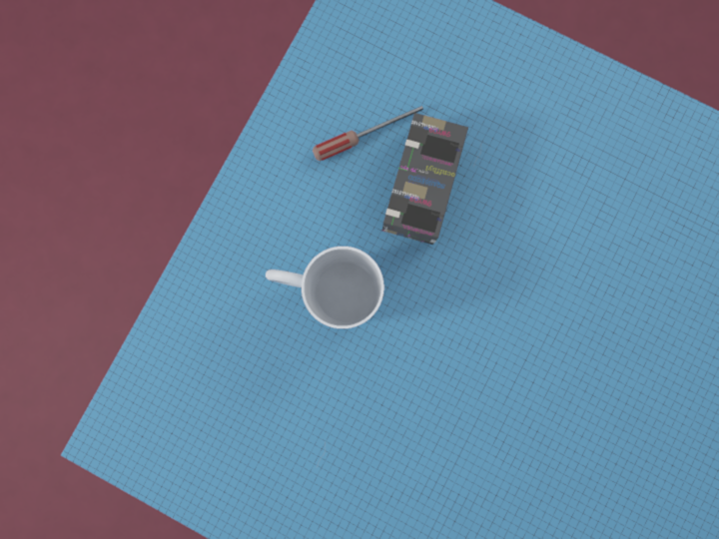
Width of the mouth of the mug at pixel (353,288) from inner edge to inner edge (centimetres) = 7.0 cm
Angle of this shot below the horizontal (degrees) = 84°
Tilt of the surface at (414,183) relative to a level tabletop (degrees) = 0°
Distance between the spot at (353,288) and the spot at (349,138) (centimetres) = 15.9 cm
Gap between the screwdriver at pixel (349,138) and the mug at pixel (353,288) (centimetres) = 10.8 cm
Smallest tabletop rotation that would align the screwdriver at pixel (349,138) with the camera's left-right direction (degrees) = 24°
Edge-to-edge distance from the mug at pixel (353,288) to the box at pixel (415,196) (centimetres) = 3.9 cm
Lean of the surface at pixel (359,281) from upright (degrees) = 90°
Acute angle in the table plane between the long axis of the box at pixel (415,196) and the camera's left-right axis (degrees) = 74°
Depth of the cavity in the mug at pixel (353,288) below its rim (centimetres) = 8.3 cm
